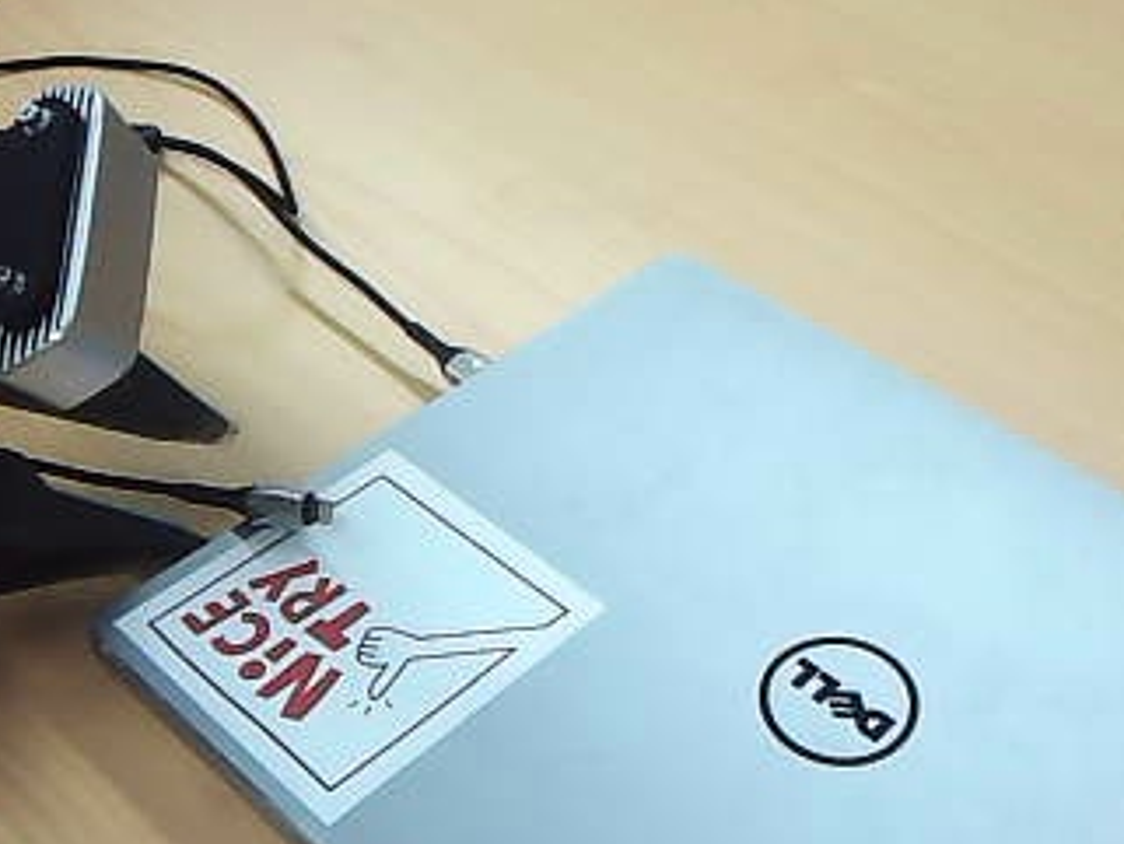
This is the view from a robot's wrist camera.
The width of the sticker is 9 centimeters.
